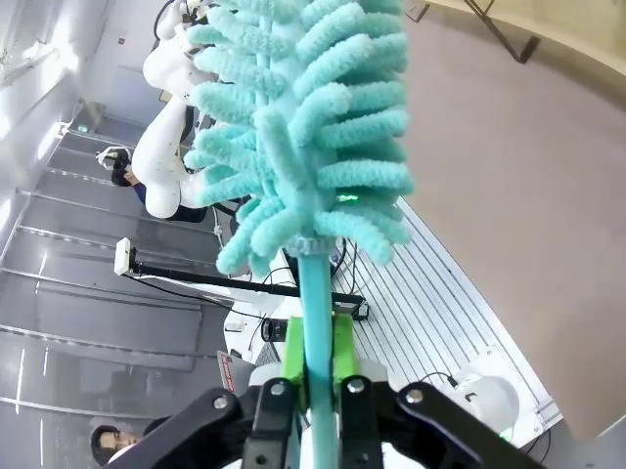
- So how far away from us is the surface at (66, 134) in this picture?
- Close to 4241 mm.
- Does the surface at (281, 193) lie beyond 200 mm of the camera?
- No
- What's the depth of the surface at (100, 108) in this frame?
- The camera is 4816 mm from the surface at (100, 108).
- Camera-to-surface at (568, 204) range?
- 477 mm or so.
- Say which is more distant from the camera: the surface at (445, 123) or the surface at (519, 304).
- The surface at (445, 123), it's more distant.
- Estimate how far from the lens the surface at (64, 360) is.
- Roughly 2655 mm from the viewpoint.
